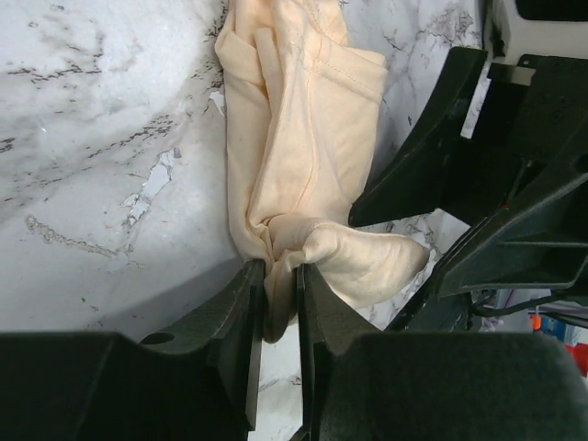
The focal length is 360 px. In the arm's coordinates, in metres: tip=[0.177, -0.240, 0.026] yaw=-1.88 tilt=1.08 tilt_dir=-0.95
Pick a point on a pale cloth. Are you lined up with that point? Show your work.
Pale cloth: at (303, 92)
Spot straight below the gripper: (251, 264)
Gap right in the image ≈ 0.005 m
Gap up in the image ≈ 0.072 m
Image right, in the arm's axes = (cos(yaw), sin(yaw)) = (cos(-1.88), sin(-1.88)) = (-0.304, -0.953)
Image up, in the arm's axes = (-sin(yaw), cos(yaw)) = (0.953, -0.304)
Move = gap right · image right + gap up · image up = 0.005 · (-0.304, -0.953) + 0.072 · (0.953, -0.304) = (0.067, -0.027) m
New position = tip + move = (0.177, -0.240) + (0.067, -0.027) = (0.244, -0.267) m
Distance to move = √(0.067² + (-0.027)²) = 0.072 m
Lined up (within 0.02 m)? 0.072 ≥ 0.02, so no
